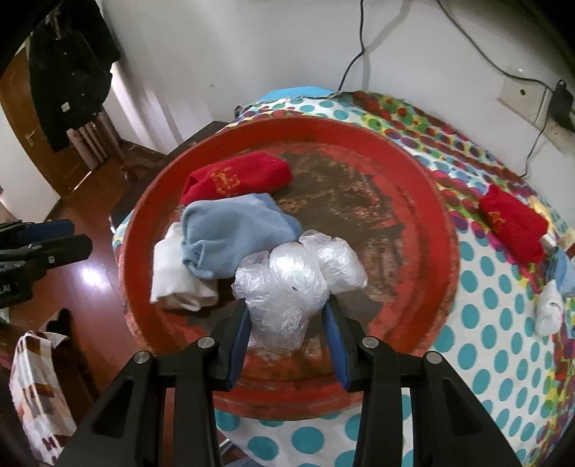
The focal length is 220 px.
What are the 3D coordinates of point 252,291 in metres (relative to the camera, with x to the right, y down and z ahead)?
(-0.017, 0.024, 0.109)

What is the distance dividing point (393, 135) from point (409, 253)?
0.700 ft

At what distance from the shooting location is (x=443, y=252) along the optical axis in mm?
154

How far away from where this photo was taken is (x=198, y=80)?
558 mm

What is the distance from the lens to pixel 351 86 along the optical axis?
0.348 meters

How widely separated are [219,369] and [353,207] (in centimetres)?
19.6

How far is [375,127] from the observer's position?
297mm

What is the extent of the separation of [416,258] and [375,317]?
2.81 inches

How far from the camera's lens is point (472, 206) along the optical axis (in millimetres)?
205

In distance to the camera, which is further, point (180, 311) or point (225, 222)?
point (180, 311)

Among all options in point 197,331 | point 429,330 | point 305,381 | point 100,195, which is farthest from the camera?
point 100,195

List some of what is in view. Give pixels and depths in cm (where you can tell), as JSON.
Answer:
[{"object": "crumpled clear plastic bag", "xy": [288, 287]}, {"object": "red sock", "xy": [234, 178], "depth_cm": 19.2}, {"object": "red tray", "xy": [446, 230], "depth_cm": 15.7}, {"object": "blue sock", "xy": [230, 237], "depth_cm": 15.0}]

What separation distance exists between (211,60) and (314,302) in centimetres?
71.8

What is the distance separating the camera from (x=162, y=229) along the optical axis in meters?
0.230

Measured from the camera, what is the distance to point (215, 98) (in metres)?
0.596

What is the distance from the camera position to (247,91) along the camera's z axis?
50.5 cm

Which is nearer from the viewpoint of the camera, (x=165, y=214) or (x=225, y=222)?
(x=225, y=222)

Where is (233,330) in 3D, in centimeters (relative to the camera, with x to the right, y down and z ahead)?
(-2.2, 3.6, 8.6)
